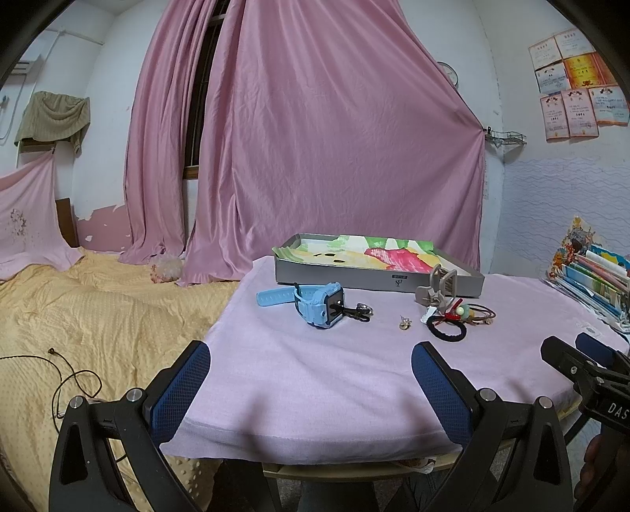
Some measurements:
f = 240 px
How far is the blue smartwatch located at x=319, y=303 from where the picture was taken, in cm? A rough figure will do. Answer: 24
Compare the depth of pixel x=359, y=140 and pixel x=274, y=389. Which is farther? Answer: pixel x=359, y=140
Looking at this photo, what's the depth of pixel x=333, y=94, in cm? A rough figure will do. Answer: 100
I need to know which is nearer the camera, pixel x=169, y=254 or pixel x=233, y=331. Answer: pixel x=233, y=331
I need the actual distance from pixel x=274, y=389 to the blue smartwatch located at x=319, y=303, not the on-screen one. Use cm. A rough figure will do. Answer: 10
